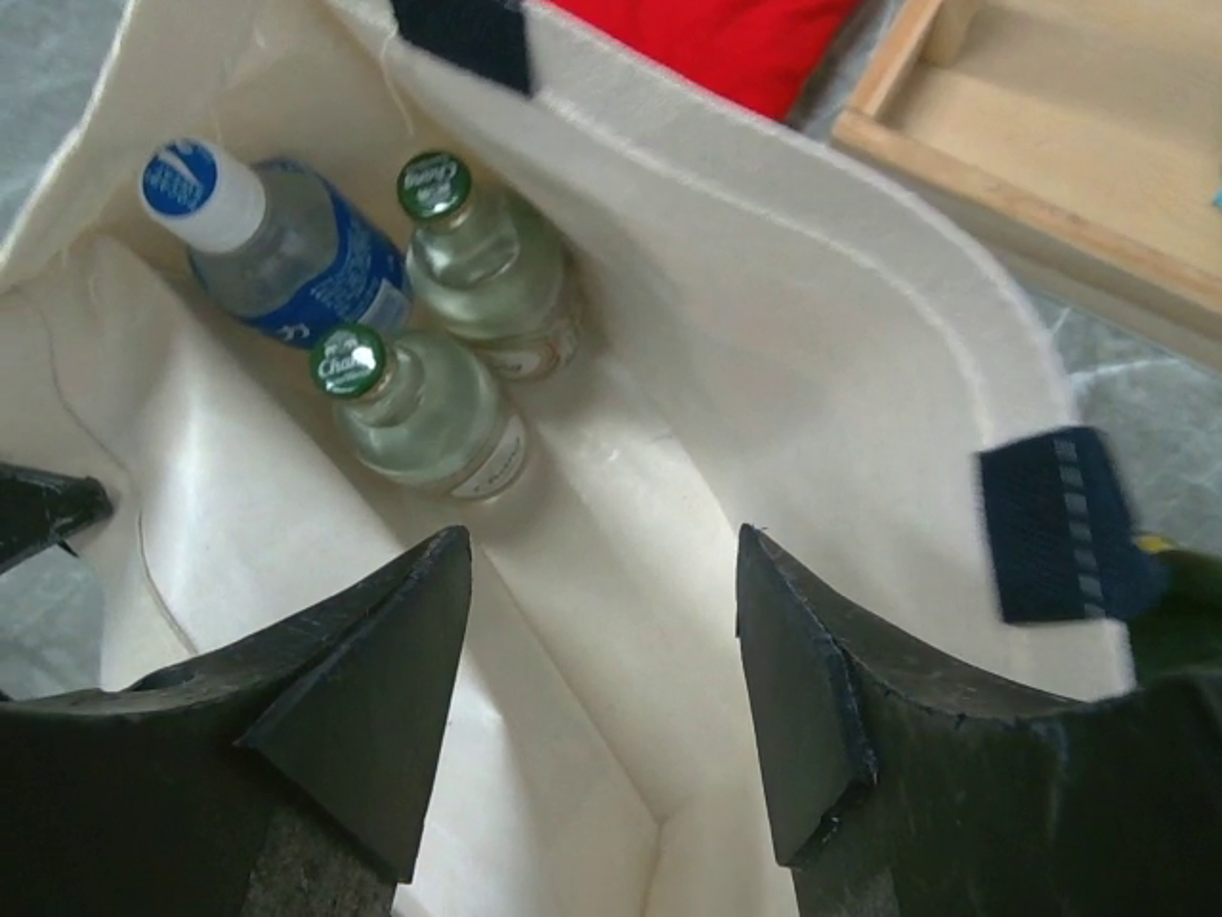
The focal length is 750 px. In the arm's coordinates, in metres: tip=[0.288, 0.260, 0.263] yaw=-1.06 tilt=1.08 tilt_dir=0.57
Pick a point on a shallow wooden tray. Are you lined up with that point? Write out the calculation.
Shallow wooden tray: at (1058, 123)
Going straight down, the gripper lands at: (672, 584)
Gap right in the picture ~ 0.219 m
Gap up in the picture ~ 0.253 m
Picture right, in the arm's axes = (cos(yaw), sin(yaw)) = (cos(-1.06), sin(-1.06)) = (0.489, -0.872)
Picture up, in the arm's axes = (-sin(yaw), cos(yaw)) = (0.872, 0.489)
Move = gap right * picture right + gap up * picture up = 0.219 * (0.489, -0.872) + 0.253 * (0.872, 0.489) = (0.328, -0.067) m
Target = tip + move = (0.288, 0.260) + (0.328, -0.067) = (0.616, 0.193) m
Length of the move = sqrt(0.328**2 + (-0.067)**2) = 0.335 m
Lined up (within 0.02 m)? 0.335 >= 0.02, so no
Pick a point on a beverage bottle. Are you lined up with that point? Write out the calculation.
Beverage bottle: at (287, 256)
Going straight down, the gripper lands at: (672, 584)
Gap right in the picture ~ -0.123 m
Gap up in the picture ~ 0.107 m
Picture right, in the arm's axes = (cos(yaw), sin(yaw)) = (cos(-1.06), sin(-1.06)) = (0.489, -0.872)
Picture up, in the arm's axes = (-sin(yaw), cos(yaw)) = (0.872, 0.489)
Move = gap right * picture right + gap up * picture up = -0.123 * (0.489, -0.872) + 0.107 * (0.872, 0.489) = (0.033, 0.160) m
Target = tip + move = (0.288, 0.260) + (0.033, 0.160) = (0.321, 0.420) m
Length of the move = sqrt(0.033**2 + 0.160**2) = 0.163 m
Lined up (within 0.02 m)? 0.163 >= 0.02, so no
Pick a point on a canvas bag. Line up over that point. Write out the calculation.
Canvas bag: at (808, 352)
Going straight down, the gripper lands at: (672, 584)
Gap right in the picture ~ 0.052 m
Gap up in the picture ~ 0.064 m
Picture right, in the arm's axes = (cos(yaw), sin(yaw)) = (cos(-1.06), sin(-1.06)) = (0.489, -0.872)
Picture up, in the arm's axes = (-sin(yaw), cos(yaw)) = (0.872, 0.489)
Move = gap right * picture right + gap up * picture up = 0.052 * (0.489, -0.872) + 0.064 * (0.872, 0.489) = (0.081, -0.014) m
Target = tip + move = (0.288, 0.260) + (0.081, -0.014) = (0.369, 0.246) m
Length of the move = sqrt(0.081**2 + (-0.014)**2) = 0.082 m
Lined up already (within 0.02 m)? 0.082 >= 0.02, so no
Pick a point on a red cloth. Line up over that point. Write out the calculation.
Red cloth: at (753, 52)
Going straight down, the gripper lands at: (672, 584)
Gap right in the picture ~ 0.049 m
Gap up in the picture ~ 0.275 m
Picture right, in the arm's axes = (cos(yaw), sin(yaw)) = (cos(-1.06), sin(-1.06)) = (0.489, -0.872)
Picture up, in the arm's axes = (-sin(yaw), cos(yaw)) = (0.872, 0.489)
Move = gap right * picture right + gap up * picture up = 0.049 * (0.489, -0.872) + 0.275 * (0.872, 0.489) = (0.264, 0.092) m
Target = tip + move = (0.288, 0.260) + (0.264, 0.092) = (0.552, 0.352) m
Length of the move = sqrt(0.264**2 + 0.092**2) = 0.280 m
Lined up already (within 0.02 m)? 0.280 >= 0.02, so no
